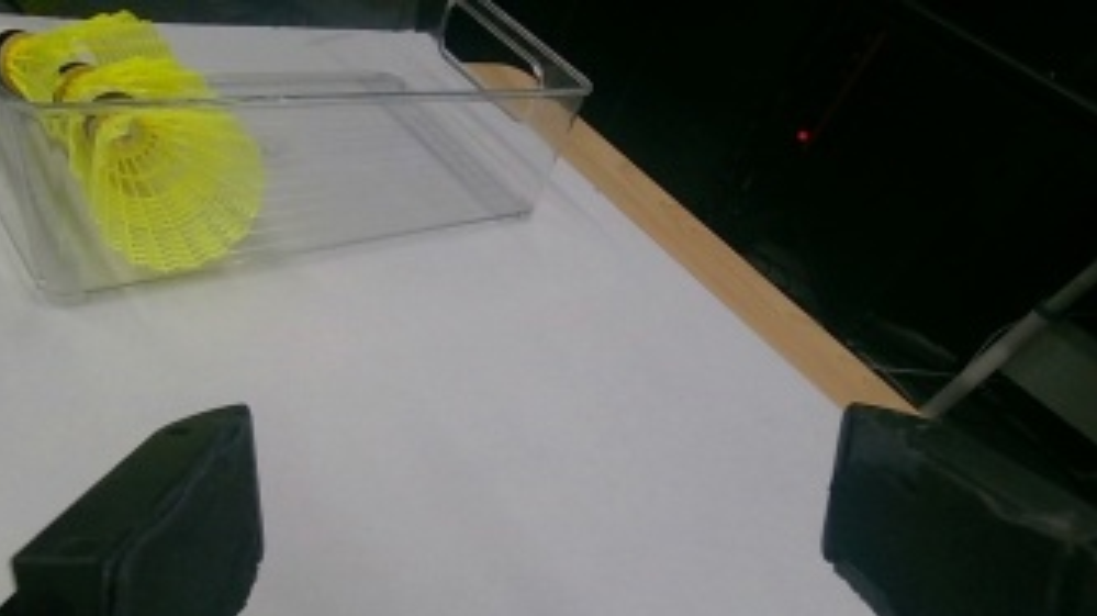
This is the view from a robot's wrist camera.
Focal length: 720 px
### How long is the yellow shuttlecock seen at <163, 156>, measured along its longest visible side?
81 mm.

